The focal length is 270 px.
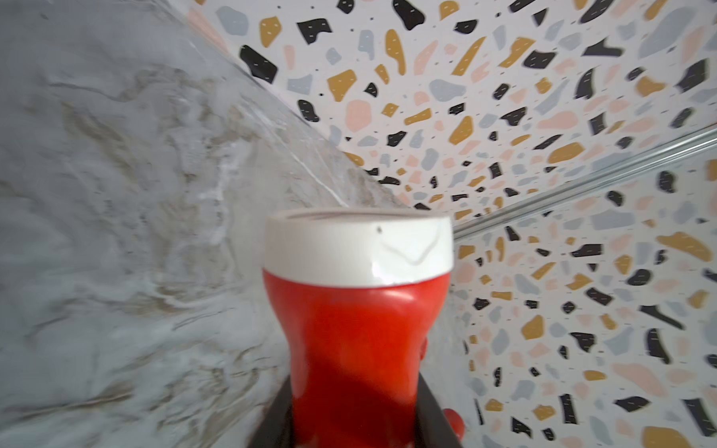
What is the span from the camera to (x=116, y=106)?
23.7 cm

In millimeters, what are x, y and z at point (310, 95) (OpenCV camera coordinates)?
(-83, -204, 462)

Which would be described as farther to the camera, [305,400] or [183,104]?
[183,104]

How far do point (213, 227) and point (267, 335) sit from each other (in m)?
0.12

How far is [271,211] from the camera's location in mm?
335

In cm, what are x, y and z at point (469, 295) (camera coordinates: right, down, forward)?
(31.3, 19.3, 76.4)

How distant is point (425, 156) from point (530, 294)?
428 mm

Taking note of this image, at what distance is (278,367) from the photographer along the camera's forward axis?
0.889 feet

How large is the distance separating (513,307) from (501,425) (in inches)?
10.21

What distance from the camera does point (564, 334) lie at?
614mm

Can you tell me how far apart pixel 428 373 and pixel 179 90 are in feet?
1.83

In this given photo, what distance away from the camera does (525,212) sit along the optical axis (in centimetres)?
73.2

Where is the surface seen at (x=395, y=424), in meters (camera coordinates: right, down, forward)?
(0.009, 0.046, 0.063)

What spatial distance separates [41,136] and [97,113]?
4.4 cm

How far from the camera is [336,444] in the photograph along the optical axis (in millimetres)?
63

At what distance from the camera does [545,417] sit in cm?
58.0

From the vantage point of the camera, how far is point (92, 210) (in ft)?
0.65

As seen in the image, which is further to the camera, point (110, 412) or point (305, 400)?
point (110, 412)

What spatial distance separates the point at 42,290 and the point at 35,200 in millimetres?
59

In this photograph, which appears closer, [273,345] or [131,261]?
[131,261]

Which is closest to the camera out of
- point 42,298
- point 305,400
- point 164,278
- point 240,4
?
point 305,400

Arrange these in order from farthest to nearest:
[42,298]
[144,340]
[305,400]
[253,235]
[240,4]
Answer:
[240,4] → [253,235] → [144,340] → [42,298] → [305,400]

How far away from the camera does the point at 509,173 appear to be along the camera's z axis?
0.64 metres
